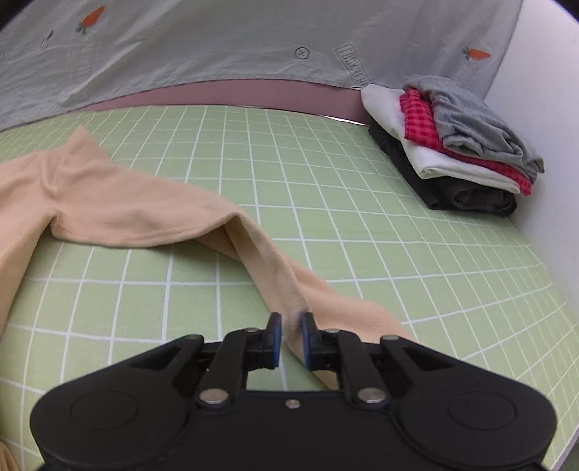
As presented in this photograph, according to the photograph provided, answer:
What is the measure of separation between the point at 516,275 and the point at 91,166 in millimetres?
576

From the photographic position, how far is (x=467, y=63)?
1.377 feet

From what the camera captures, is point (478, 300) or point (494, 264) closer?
point (478, 300)

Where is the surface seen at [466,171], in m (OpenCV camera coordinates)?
(0.238, -0.109, 0.308)

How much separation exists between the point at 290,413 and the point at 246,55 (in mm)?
561

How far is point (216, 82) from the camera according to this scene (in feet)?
1.432

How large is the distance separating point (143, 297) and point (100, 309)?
3.7 cm

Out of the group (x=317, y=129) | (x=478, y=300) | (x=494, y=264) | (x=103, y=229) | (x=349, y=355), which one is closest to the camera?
(x=349, y=355)

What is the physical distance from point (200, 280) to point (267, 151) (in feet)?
0.745

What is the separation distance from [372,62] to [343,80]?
83 mm

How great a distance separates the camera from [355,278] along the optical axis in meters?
0.230

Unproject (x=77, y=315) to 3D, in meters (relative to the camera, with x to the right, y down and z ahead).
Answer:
(-0.160, 0.047, 0.145)

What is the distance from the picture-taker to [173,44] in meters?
0.359

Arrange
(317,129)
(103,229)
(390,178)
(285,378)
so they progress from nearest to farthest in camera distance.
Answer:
(285,378) → (103,229) → (390,178) → (317,129)

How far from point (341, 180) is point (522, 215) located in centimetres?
40.3

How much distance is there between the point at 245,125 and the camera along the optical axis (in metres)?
0.403

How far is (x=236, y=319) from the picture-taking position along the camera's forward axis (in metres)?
0.180

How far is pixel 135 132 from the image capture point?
1.093 feet

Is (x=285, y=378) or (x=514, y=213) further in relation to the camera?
(x=514, y=213)

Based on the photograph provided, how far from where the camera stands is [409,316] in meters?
0.213

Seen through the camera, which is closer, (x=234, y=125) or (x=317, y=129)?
(x=234, y=125)

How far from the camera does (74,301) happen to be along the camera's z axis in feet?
0.493

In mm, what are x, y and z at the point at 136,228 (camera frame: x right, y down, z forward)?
(-135, -19, 201)
